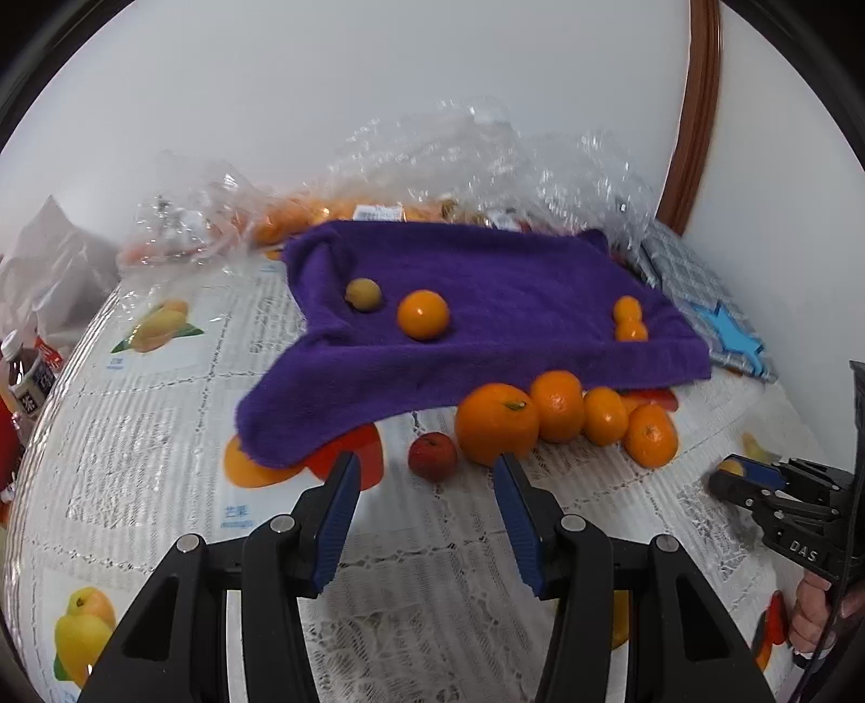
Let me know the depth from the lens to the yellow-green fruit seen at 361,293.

0.229 m

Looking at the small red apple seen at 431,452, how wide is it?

0.022 m

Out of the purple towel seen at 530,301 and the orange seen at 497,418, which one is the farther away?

The purple towel

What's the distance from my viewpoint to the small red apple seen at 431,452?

0.147 m

